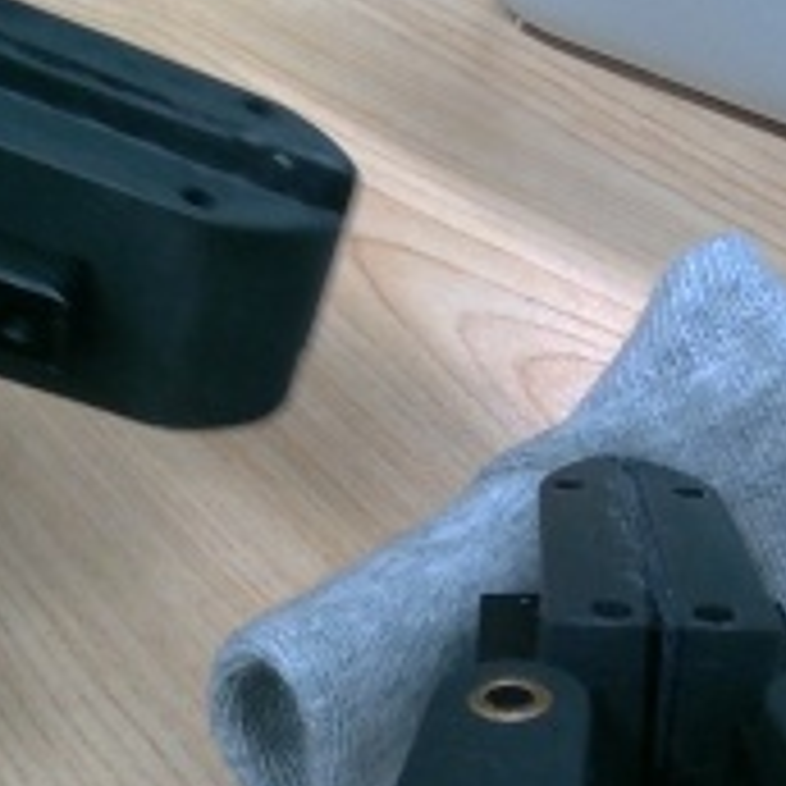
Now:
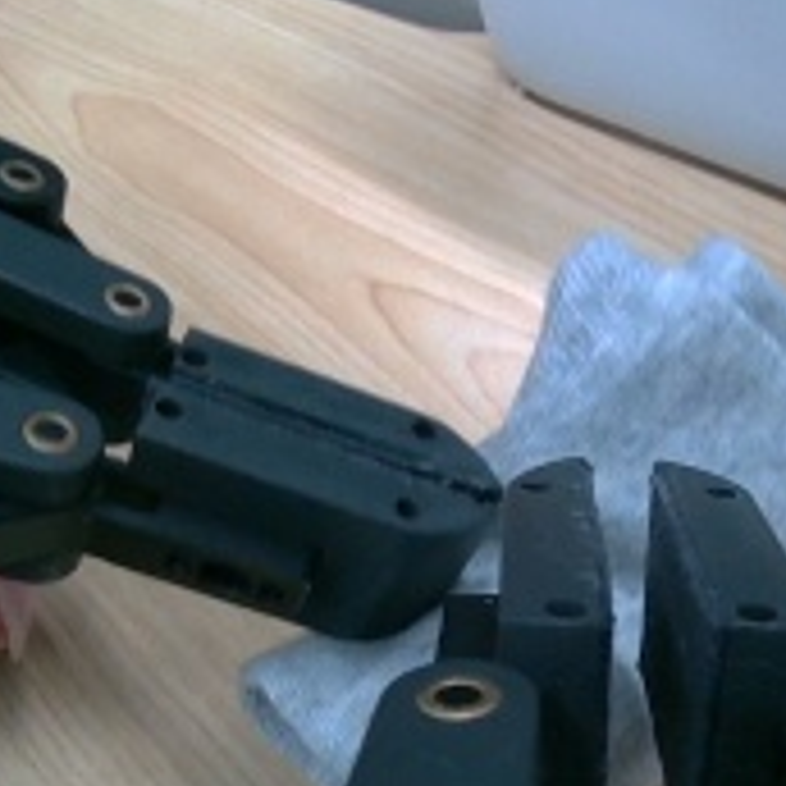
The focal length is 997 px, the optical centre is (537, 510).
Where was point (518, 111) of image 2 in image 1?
[516, 47]
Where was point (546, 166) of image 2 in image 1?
[546, 108]
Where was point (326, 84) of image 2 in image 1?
[305, 16]
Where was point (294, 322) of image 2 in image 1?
hidden
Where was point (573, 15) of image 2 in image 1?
out of view
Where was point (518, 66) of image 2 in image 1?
out of view
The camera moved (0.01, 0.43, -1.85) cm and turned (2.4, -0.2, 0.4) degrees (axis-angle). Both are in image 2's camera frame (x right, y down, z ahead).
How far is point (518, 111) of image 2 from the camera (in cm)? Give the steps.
Match in image 1: (516, 47)
Lens distortion: small
Without the rotation = (516, 47) rotated by (-2.4, 0.2, -0.4) degrees = (517, 97)
Disparity in y = 97 - 111 = -14 px
Pixels from centre = 97 - 510 = -413 px
Depth = (focal length * move down - pixels from centre * move ahead) / disparity = (997 * 0.43 - (-413) * (-1.85)) / (-14) = (428.71 - 764.05) / (-14) = -335.34 / (-14) = 24.0 cm
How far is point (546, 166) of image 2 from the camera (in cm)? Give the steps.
Match in image 1: (546, 108)
Lens distortion: small
Without the rotation = (546, 108) rotated by (-2.4, 0.2, -0.4) degrees = (547, 156)
Disparity in y = 156 - 166 = -10 px
Pixels from centre = 156 - 510 = -354 px
Depth = (focal length * move down - pixels from centre * move ahead) / disparity = (997 * 0.43 - (-354) * (-1.85)) / (-10) = (428.71 - 654.9) / (-10) = -226.19 / (-10) = 22.6 cm
